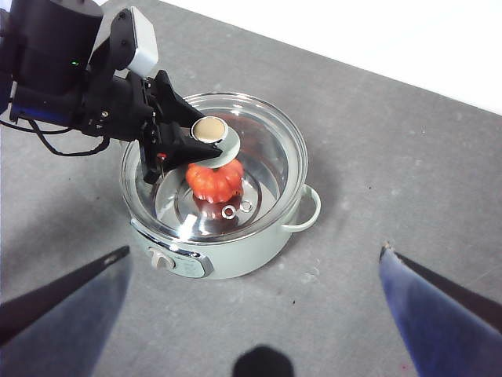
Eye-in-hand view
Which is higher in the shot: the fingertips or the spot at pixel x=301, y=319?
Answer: The fingertips
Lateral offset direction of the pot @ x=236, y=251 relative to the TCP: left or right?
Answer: Left
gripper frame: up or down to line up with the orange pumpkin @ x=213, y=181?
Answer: Down
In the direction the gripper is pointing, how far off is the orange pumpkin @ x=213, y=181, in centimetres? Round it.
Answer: 33cm
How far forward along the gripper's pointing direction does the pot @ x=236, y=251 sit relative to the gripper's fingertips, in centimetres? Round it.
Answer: 26cm
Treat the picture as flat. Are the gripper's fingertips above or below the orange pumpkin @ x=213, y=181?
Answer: Below
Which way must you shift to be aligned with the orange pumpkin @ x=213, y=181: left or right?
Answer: Left
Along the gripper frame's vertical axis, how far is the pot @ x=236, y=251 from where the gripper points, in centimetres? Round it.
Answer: Down 15cm
